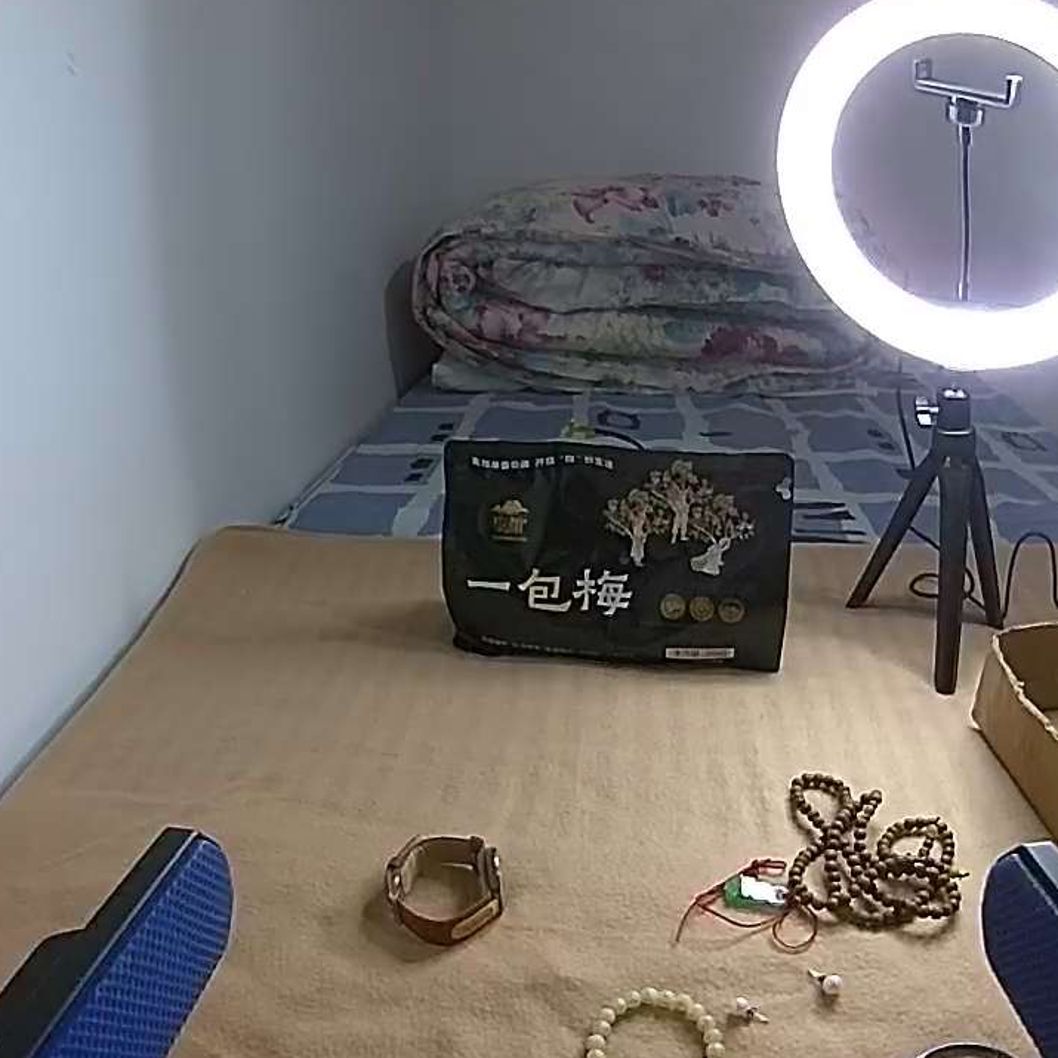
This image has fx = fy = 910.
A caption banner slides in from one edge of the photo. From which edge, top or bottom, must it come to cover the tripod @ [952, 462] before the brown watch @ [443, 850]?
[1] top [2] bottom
[1] top
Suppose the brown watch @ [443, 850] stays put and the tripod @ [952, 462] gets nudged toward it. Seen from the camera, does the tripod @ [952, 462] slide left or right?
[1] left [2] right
[1] left
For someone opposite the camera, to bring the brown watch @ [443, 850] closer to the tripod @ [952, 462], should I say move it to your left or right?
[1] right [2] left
[2] left
